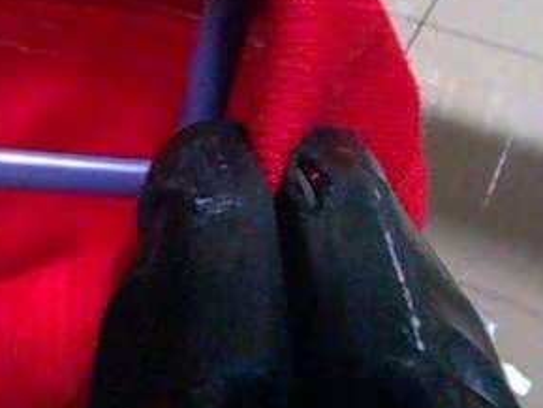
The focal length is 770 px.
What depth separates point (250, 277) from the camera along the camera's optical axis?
6.6 centimetres

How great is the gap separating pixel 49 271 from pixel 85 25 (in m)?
0.051

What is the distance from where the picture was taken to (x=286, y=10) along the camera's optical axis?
0.274 ft

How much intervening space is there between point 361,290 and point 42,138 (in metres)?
0.080

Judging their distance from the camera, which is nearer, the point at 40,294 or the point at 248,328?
the point at 248,328

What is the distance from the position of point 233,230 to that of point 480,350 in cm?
2.3

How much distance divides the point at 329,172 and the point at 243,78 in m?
0.024

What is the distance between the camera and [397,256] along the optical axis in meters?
0.070

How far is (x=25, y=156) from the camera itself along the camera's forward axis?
0.361ft

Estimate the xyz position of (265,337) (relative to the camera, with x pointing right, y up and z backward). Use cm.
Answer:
(-0.1, -1.0, -6.3)

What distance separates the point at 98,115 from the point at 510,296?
892mm

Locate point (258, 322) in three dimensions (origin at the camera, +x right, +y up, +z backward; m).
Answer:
(-0.001, -0.009, -0.064)

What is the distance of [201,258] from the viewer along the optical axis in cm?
6.6

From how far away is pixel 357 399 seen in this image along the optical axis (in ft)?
0.211

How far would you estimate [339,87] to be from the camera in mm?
95

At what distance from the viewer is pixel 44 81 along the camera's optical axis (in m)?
0.125

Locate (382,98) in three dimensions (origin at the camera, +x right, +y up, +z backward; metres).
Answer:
(0.015, 0.014, -0.105)

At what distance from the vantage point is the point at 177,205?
0.071 metres

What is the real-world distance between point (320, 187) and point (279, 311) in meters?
0.016
